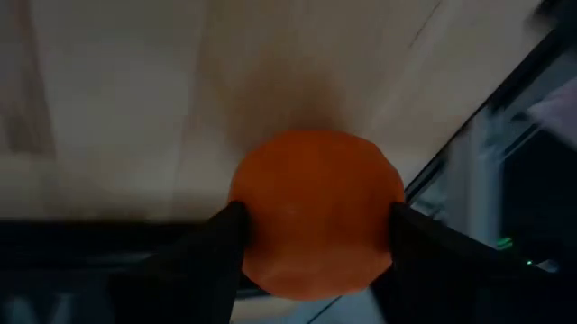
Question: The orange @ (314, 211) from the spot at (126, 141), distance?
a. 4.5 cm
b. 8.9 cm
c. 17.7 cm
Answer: b. 8.9 cm

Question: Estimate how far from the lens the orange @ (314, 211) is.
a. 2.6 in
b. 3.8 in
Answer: b. 3.8 in

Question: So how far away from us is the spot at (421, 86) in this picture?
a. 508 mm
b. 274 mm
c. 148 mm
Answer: c. 148 mm

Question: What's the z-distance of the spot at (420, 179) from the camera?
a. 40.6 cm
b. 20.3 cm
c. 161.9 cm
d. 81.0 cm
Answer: b. 20.3 cm

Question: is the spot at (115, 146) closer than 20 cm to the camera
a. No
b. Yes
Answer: b. Yes

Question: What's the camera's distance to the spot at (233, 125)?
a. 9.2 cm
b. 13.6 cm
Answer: b. 13.6 cm

